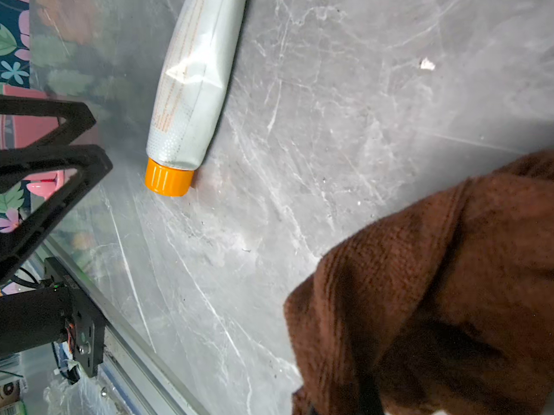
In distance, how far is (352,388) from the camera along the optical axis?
0.218 feet

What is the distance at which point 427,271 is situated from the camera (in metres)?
0.076

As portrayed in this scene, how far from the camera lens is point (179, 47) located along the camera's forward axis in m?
0.194

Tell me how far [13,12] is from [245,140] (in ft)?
2.145

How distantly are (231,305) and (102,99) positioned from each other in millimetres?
271

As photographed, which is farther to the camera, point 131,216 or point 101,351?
point 101,351

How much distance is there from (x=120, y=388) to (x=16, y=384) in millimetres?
577

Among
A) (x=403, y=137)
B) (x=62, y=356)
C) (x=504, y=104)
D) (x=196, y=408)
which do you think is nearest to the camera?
(x=504, y=104)

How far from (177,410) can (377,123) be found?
268 millimetres

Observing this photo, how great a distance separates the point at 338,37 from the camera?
0.445 feet

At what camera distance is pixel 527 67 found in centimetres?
8.3

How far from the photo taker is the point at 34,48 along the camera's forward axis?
1.774 ft

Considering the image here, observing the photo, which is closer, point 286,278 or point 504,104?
point 504,104

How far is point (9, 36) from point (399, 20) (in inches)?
28.93

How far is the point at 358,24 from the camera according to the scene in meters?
0.128

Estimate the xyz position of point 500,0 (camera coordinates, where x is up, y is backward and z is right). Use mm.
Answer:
(68, -88, 77)

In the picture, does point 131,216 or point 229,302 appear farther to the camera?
point 131,216

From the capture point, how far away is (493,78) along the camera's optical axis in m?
0.090

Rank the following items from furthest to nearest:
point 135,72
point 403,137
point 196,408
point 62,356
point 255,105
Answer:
point 62,356 > point 135,72 > point 196,408 > point 255,105 > point 403,137

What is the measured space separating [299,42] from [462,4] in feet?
0.263

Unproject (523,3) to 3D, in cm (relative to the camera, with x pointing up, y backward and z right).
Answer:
(6.4, -8.3, 8.2)

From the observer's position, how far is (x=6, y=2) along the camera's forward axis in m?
0.596

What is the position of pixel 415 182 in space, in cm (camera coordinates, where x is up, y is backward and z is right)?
(1.0, -11.1, 5.8)
